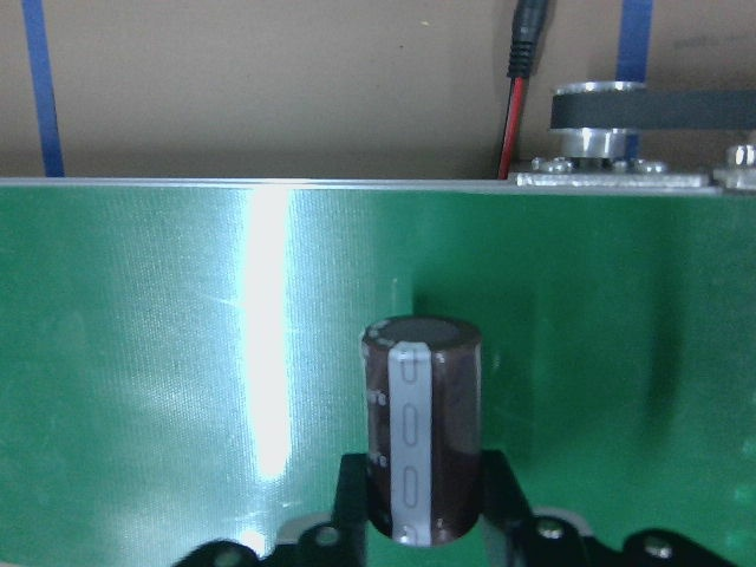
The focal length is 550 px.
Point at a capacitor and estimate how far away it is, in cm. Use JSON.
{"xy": [421, 359], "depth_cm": 13.0}
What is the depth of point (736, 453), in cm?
15.4
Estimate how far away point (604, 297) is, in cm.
15.1
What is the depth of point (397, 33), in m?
0.21
